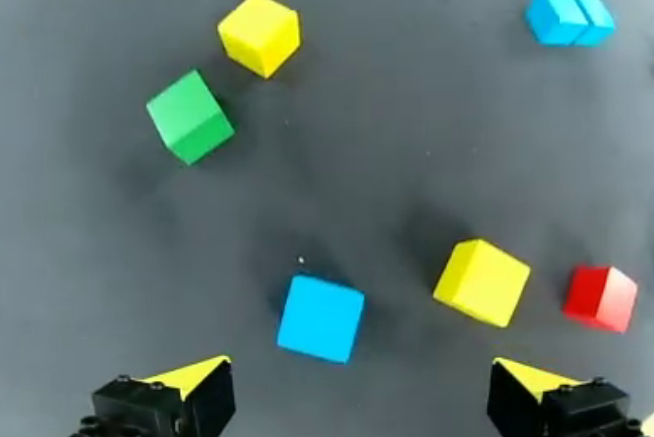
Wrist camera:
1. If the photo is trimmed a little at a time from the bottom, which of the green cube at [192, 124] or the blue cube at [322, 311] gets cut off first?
The blue cube.
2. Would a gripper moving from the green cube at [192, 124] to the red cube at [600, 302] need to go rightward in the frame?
Yes.
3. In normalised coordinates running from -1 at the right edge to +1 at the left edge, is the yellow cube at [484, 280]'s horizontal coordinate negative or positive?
Negative.
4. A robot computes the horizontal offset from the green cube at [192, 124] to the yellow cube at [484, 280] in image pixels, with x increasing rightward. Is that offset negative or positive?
Positive.
